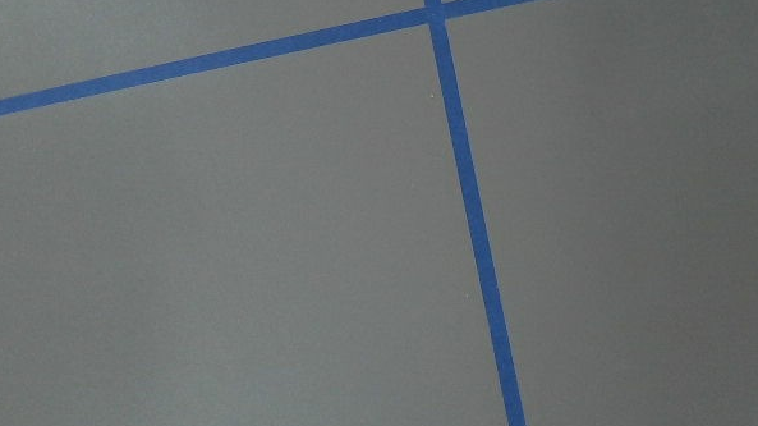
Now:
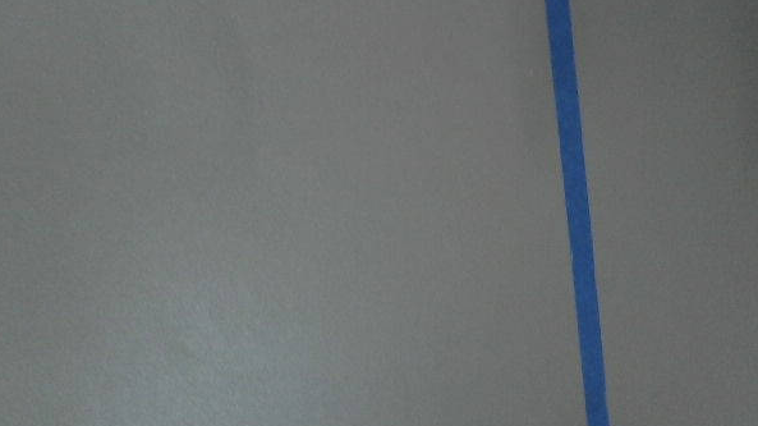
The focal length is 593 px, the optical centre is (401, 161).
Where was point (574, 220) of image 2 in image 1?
[511, 405]
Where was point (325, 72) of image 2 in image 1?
[317, 299]
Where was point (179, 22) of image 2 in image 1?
[210, 268]
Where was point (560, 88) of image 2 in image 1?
[490, 305]
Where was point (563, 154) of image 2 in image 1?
[497, 353]
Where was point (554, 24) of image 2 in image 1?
[481, 259]
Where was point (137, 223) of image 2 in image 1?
[177, 421]
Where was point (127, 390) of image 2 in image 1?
out of view
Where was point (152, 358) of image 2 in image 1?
out of view
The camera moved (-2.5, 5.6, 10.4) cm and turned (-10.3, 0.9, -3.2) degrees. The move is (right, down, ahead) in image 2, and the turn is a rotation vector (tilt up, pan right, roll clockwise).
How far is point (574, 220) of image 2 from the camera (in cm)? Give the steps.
Same point in image 1: (511, 405)
Lens distortion: small
Without the rotation = (511, 405) rotated by (10.3, -0.9, 3.2) degrees = (485, 292)
Shift in x = 485 - 574 = -89 px
Pixels from centre = 485 - 401 = 84 px
Depth = (focal length · move right - pixels from centre · move ahead) / shift = (593 · (-2.5) - 84 · 10.4) / (-89) = (-1482.5 - 873.6) / (-89) = -2356.1 / (-89) = 26.5 cm
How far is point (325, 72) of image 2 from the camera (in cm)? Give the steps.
Same point in image 1: (317, 299)
Lens distortion: small
Without the rotation = (317, 299) rotated by (10.3, -0.9, 3.2) degrees = (305, 185)
Shift in y = 185 - 72 = 113 px
Pixels from centre = 185 - 161 = 24 px
Depth = (focal length · move down - pixels from centre · move ahead) / shift = (593 · 5.6 - 24 · 10.4) / 113 = (3320.8 - 249.6) / 113 = 3071.2 / 113 = 27.2 cm
